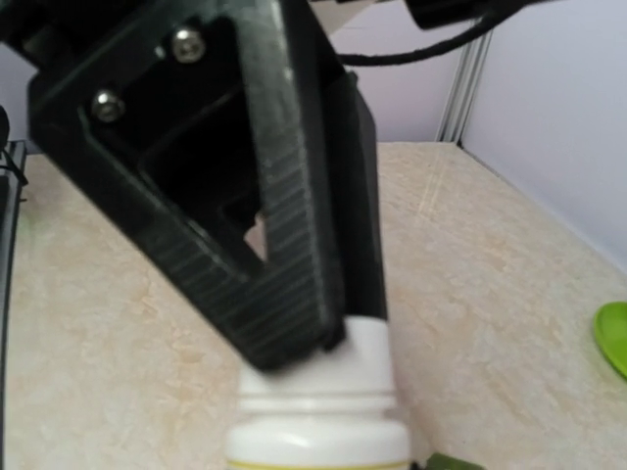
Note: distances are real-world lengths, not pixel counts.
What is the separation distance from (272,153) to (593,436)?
16.35 inches

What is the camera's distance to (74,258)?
1.482ft

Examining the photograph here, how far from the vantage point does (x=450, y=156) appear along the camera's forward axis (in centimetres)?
83.4

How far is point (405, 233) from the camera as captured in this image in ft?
1.936

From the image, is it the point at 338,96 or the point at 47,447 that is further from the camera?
the point at 47,447

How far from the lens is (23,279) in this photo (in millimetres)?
414

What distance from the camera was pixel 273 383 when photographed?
0.255ft

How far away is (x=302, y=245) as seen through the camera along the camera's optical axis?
0.255ft

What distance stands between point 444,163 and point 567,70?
9.60 inches

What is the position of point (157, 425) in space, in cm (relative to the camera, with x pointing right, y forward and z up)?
(-10.4, 32.2, -13.0)

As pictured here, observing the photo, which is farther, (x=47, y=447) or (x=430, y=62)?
(x=430, y=62)

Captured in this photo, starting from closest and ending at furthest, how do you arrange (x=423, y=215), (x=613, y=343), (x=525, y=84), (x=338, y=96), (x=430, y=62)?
(x=338, y=96)
(x=613, y=343)
(x=423, y=215)
(x=525, y=84)
(x=430, y=62)

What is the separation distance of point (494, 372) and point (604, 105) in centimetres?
46.2

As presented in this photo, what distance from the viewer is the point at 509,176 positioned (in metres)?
0.827

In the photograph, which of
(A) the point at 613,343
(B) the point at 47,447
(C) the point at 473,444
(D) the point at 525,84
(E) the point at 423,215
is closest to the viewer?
(B) the point at 47,447

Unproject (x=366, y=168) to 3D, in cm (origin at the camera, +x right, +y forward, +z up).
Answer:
(1.4, 12.2, 1.6)

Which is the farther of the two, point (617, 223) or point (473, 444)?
point (617, 223)

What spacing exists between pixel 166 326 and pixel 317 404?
351 mm

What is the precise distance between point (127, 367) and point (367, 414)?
325 mm

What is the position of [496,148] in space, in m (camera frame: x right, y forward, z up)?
(0.333, 0.850, 0.155)

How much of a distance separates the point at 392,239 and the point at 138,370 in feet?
1.069

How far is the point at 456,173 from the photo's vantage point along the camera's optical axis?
77.4 cm

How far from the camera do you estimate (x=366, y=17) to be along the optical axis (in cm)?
74.8
